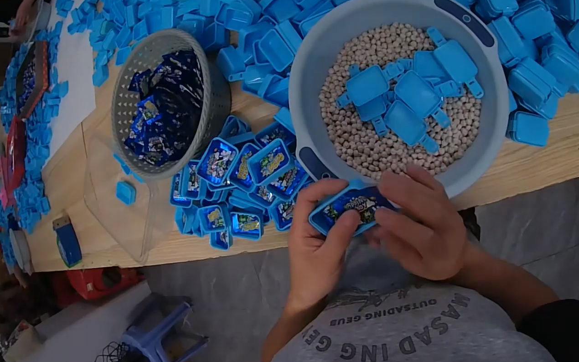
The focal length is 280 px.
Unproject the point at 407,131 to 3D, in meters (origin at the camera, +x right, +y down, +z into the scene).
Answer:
(0.149, -0.064, 0.332)

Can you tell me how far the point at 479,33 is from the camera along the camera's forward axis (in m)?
0.235

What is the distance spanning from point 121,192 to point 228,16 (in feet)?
1.501

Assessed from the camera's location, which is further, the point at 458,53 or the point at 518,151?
the point at 518,151

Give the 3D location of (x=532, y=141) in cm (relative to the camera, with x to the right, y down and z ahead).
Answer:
(31.6, -5.7, 26.3)

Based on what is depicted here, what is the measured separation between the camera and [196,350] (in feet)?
5.483

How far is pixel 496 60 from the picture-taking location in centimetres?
23.4

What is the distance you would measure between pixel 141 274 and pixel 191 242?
71.83 inches

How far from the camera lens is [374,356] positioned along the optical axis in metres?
0.186

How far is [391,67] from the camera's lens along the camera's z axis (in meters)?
0.313

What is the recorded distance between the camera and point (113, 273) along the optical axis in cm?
158.4

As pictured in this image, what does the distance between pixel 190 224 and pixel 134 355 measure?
140.3 cm

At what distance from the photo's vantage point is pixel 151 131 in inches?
17.69

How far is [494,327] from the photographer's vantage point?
0.152 m

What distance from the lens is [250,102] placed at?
0.447m

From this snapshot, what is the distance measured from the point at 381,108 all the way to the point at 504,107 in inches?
6.29

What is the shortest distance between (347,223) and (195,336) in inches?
80.85

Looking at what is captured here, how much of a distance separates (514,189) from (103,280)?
6.943 ft

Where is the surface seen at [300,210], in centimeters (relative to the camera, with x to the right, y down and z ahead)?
(0.9, 2.5, 23.7)
